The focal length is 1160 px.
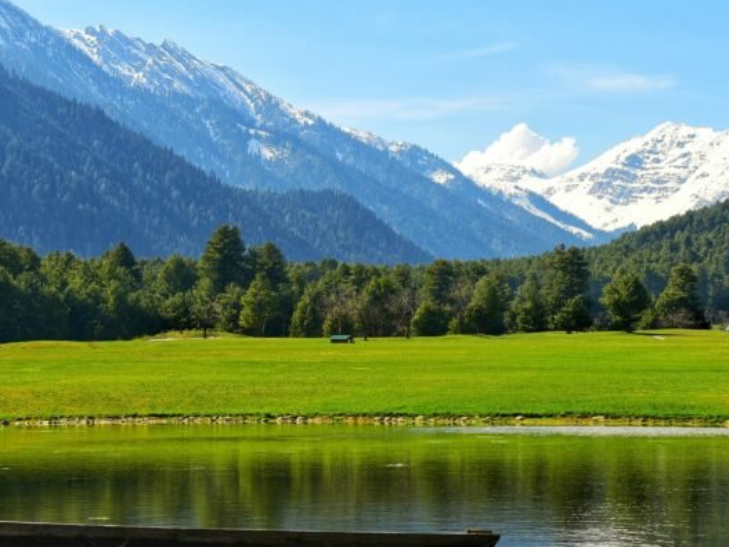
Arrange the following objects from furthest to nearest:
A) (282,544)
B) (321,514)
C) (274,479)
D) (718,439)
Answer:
(718,439) > (274,479) > (321,514) > (282,544)

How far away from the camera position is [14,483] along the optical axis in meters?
52.3

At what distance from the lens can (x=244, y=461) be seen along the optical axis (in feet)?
194

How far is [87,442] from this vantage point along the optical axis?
70550 millimetres

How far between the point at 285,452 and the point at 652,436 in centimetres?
2226

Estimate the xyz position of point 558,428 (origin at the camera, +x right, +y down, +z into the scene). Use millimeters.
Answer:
(12564, 10050, 74893)

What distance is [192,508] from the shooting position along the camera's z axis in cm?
4483

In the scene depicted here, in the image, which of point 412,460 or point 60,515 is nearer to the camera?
point 60,515

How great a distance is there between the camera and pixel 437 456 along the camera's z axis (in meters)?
60.5

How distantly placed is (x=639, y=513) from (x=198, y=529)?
1684 cm

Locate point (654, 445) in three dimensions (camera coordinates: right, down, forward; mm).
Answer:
(16274, 9619, 64494)

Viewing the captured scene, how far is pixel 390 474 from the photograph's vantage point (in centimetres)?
5363

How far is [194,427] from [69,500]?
33255 mm

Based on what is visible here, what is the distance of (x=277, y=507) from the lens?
44.6m

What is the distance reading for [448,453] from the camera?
61747 millimetres

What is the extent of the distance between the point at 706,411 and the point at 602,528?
4179cm

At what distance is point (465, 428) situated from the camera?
76562 mm

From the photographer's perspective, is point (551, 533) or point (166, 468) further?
point (166, 468)

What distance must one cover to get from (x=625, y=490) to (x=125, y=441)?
3435 cm

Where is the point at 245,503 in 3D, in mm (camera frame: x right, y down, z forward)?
(-4610, 8952, 45770)

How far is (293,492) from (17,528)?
1493cm

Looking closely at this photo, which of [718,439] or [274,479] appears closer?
[274,479]

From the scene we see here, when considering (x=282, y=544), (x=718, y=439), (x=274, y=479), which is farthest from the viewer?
(x=718, y=439)
